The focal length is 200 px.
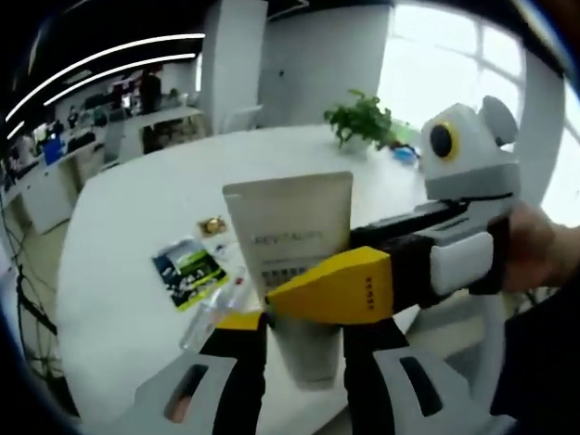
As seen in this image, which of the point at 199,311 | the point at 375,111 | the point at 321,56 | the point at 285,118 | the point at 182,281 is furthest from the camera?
the point at 285,118

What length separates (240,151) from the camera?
2.774 feet

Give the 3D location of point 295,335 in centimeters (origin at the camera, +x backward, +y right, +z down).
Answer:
(-10.4, 0.3, 7.1)

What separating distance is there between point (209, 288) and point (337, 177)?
1.045 feet

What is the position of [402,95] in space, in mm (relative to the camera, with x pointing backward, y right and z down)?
(-1721, 1315, -1433)

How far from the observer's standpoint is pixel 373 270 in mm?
62

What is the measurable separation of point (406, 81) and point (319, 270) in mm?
2579

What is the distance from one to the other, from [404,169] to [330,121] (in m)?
0.477

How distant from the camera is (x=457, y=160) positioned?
0.087 m

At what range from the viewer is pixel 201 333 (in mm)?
231

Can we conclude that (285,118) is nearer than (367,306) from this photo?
No

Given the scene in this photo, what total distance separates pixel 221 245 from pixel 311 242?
1.153 ft

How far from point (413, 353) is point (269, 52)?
163.64 inches

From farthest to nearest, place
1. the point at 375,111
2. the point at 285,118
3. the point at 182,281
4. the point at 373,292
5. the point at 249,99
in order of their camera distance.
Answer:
the point at 285,118 > the point at 249,99 > the point at 375,111 > the point at 182,281 > the point at 373,292

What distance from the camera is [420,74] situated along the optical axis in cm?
141.4

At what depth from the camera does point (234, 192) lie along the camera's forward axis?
8.6cm

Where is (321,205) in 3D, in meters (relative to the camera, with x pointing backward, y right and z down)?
(-0.090, 0.014, -0.006)

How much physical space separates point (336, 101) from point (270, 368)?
293.1 cm

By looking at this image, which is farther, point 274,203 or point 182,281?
point 182,281

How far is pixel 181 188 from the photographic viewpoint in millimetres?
563

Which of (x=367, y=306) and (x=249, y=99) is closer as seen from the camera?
(x=367, y=306)

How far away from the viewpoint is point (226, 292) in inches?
11.49

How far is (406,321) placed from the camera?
28.2cm
